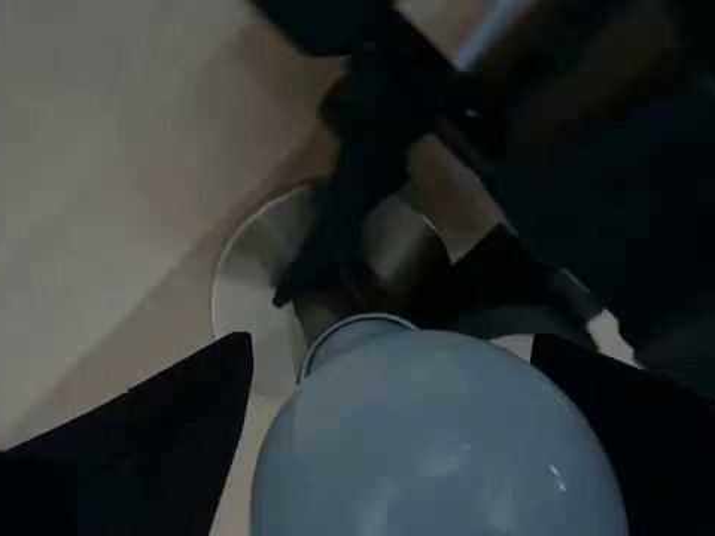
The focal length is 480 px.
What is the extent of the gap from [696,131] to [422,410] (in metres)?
0.06

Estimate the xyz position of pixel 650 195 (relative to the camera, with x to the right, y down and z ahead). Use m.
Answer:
(0.048, -0.012, 0.080)

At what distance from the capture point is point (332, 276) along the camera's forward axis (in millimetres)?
175

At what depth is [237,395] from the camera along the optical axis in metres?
0.10

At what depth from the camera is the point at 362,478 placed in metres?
0.07

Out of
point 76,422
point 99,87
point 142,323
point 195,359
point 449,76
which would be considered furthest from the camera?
point 142,323

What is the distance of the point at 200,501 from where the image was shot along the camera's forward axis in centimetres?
8.4

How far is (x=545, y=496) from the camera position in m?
0.06

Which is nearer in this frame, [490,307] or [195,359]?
[195,359]

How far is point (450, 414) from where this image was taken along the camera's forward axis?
0.223ft

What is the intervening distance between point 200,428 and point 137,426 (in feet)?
0.06

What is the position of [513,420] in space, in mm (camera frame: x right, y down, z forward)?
(22, 21, 68)

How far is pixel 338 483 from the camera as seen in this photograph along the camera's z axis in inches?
2.61

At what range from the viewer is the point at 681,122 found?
0.07 meters

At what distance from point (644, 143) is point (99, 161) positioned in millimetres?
183

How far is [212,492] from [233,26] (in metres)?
0.17

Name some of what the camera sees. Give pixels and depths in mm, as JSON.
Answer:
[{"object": "bulb", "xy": [437, 434], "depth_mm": 66}]

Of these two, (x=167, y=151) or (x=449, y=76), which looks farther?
(x=167, y=151)
